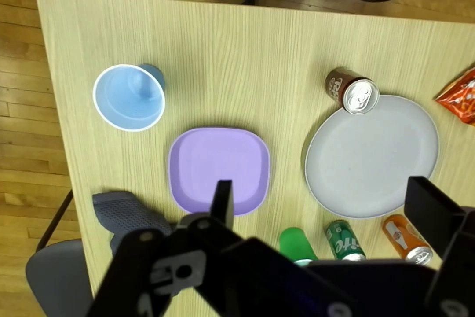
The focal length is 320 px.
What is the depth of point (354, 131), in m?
0.60
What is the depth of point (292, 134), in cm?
59.6
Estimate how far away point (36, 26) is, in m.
1.19
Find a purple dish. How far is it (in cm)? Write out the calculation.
Pixel: (219, 163)
Edge pixels: (167, 167), (269, 174)
Apparent size = √((269 - 167)² + (174 - 167)²) = 102 px
Real size ≈ 18.9 cm
Depth = focal length × real size / apparent size = 320 × 18.9 / 102 = 59.3 cm
